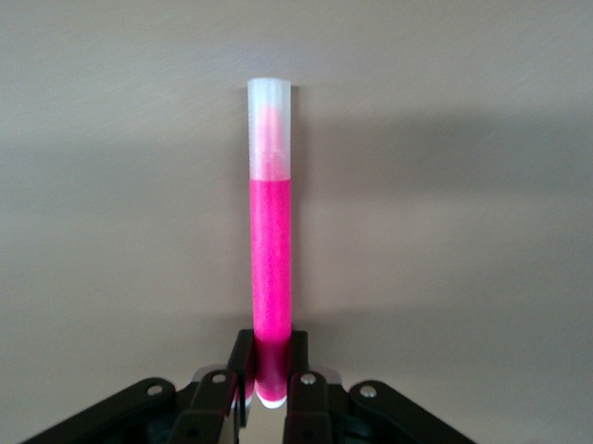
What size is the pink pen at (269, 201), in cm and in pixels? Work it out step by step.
True span ≈ 12.8 cm
Opposite edges: (269, 78), (269, 407)
Span in the image = 407 - 78 = 329 px
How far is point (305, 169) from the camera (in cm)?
14.2
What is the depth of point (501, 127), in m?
0.131
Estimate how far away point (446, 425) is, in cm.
9.5
